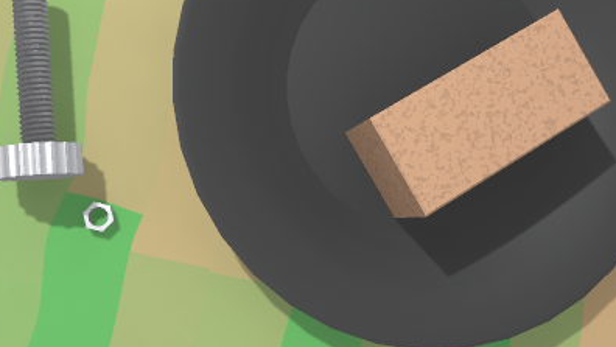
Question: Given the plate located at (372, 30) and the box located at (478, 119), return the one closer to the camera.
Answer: box

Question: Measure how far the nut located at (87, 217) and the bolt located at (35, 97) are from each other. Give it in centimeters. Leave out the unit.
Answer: 4.6

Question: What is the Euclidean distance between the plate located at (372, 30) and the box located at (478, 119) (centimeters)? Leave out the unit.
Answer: 6.5

